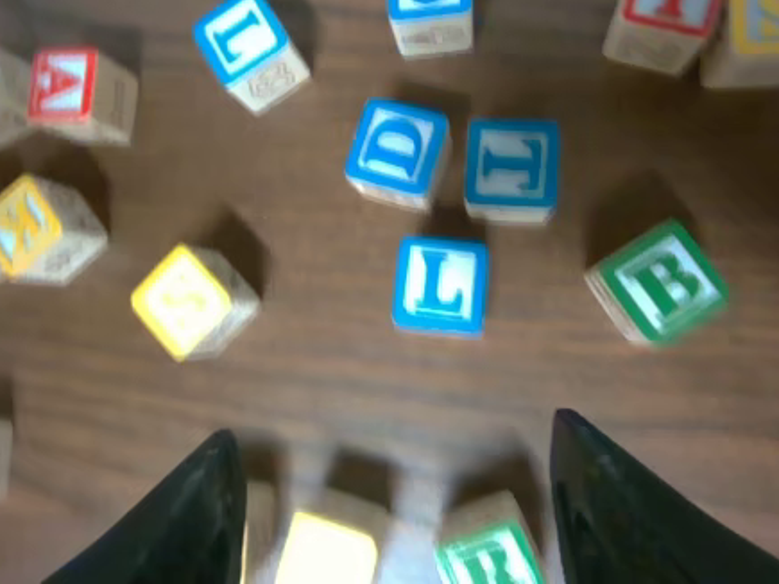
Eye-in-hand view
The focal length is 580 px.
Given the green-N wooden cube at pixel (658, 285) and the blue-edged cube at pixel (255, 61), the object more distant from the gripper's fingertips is the blue-edged cube.
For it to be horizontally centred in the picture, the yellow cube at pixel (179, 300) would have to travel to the right.
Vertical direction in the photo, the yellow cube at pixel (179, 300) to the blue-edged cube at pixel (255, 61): up.
